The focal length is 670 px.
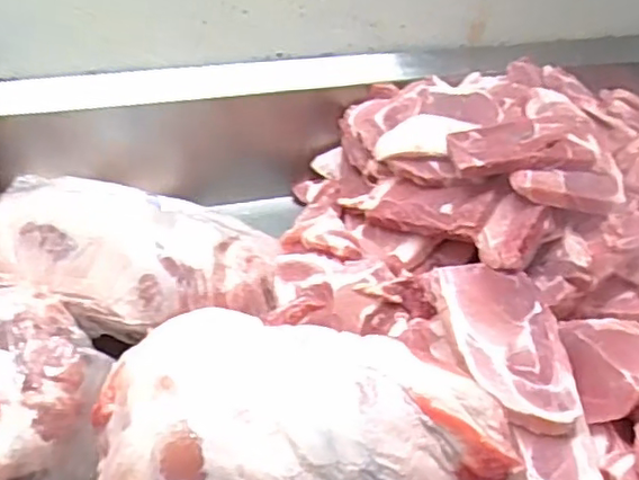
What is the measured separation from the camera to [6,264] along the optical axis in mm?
727

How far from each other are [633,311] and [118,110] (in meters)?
0.69

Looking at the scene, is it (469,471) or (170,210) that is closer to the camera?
(469,471)

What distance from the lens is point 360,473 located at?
1.654 ft

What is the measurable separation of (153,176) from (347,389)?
555 millimetres

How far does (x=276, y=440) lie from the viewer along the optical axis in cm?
50.8

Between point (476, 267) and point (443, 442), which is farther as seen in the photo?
point (476, 267)

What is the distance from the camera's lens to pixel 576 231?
742mm

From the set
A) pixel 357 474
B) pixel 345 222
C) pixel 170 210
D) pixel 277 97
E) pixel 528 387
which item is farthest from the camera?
pixel 277 97

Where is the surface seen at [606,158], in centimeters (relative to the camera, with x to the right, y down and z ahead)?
(33.4, -9.5, 77.0)

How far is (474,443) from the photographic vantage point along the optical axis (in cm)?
50.9

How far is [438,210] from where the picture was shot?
77.5 centimetres

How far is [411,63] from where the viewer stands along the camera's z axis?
3.244ft

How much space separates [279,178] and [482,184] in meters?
0.34

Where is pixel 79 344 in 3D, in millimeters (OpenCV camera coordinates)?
(-214, 93, 607)

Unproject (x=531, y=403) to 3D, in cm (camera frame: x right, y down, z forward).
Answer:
(19.4, 15.0, 60.8)

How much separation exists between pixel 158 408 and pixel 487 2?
748 millimetres

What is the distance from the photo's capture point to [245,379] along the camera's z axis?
1.775ft

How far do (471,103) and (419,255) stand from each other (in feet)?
0.75

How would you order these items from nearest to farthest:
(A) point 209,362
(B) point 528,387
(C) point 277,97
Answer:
(A) point 209,362 < (B) point 528,387 < (C) point 277,97

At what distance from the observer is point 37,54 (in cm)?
85.3

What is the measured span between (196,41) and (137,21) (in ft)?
0.25
